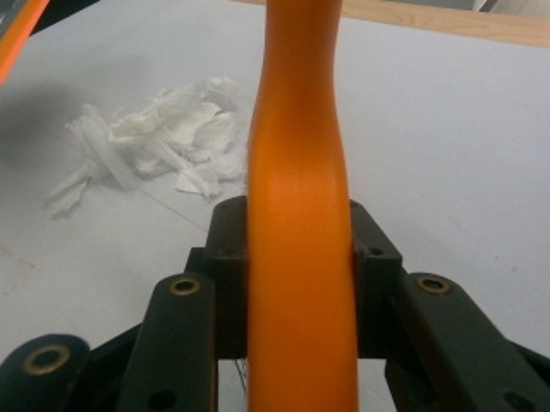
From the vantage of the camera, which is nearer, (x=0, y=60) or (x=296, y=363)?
(x=296, y=363)

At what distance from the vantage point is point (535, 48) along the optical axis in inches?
12.86

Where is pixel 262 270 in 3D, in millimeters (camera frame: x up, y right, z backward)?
(-14, -3, -79)

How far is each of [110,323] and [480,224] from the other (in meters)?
0.22

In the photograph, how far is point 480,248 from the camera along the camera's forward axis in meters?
0.21

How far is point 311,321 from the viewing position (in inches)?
2.93

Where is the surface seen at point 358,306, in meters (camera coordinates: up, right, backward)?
(-0.021, 0.017, -0.080)

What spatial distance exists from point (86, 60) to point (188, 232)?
312 mm

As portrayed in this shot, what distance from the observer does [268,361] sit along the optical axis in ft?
0.24

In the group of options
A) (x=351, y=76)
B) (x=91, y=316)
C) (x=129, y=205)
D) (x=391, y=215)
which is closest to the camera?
(x=91, y=316)

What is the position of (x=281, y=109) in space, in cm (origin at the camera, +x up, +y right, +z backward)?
(2.4, 0.1, -9.2)

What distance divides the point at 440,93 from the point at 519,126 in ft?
0.20

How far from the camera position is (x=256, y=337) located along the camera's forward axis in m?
0.07

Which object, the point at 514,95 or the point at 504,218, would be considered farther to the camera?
the point at 514,95

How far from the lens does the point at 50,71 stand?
42.0cm

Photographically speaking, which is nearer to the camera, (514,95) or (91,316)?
(91,316)

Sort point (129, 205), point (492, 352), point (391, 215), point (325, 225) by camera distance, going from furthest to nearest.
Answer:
point (129, 205), point (391, 215), point (325, 225), point (492, 352)

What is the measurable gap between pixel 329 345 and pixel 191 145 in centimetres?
22.8

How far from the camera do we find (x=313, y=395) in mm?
70

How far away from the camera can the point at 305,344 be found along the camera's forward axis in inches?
2.87

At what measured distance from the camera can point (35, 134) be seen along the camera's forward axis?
33.7 centimetres

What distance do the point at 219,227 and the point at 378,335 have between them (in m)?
0.04

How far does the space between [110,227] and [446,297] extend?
0.23 meters
